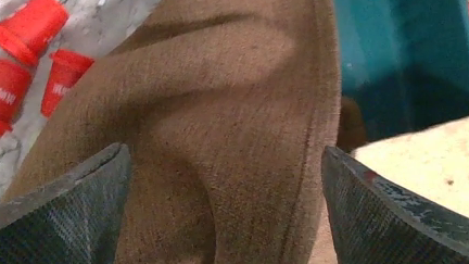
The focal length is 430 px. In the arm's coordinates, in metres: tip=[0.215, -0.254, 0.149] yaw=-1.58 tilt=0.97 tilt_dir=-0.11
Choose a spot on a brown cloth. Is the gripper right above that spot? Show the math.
Brown cloth: at (220, 95)
Spot straight below the gripper: (205, 152)
Offset right in the image: about 0.009 m
Offset up in the image: about 0.025 m
Image right, in the arm's axes = (cos(yaw), sin(yaw)) = (cos(-1.58), sin(-1.58)) = (-0.009, -1.000)
Image up, in the arm's axes = (-sin(yaw), cos(yaw)) = (1.000, -0.009)
Move = offset right * image right + offset up * image up = 0.009 * (-0.009, -1.000) + 0.025 * (1.000, -0.009) = (0.025, -0.009) m
Target = tip + move = (0.215, -0.254) + (0.025, -0.009) = (0.240, -0.263) m
Distance to move = sqrt(0.025^2 + (-0.009)^2) = 0.027 m
Lined up (within 0.02 m)? 0.027 >= 0.02, so no
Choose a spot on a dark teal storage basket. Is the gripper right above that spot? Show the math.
Dark teal storage basket: at (410, 63)
Spot straight below the gripper: (205, 152)
Offset right in the image: about 0.157 m
Offset up in the image: about 0.060 m
Image right, in the arm's axes = (cos(yaw), sin(yaw)) = (cos(-1.58), sin(-1.58)) = (-0.009, -1.000)
Image up, in the arm's axes = (-sin(yaw), cos(yaw)) = (1.000, -0.009)
Move = offset right * image right + offset up * image up = 0.157 * (-0.009, -1.000) + 0.060 * (1.000, -0.009) = (0.059, -0.158) m
Target = tip + move = (0.215, -0.254) + (0.059, -0.158) = (0.274, -0.412) m
Distance to move = sqrt(0.059^2 + (-0.158)^2) = 0.169 m
Lined up (within 0.02 m)? 0.169 >= 0.02, so no
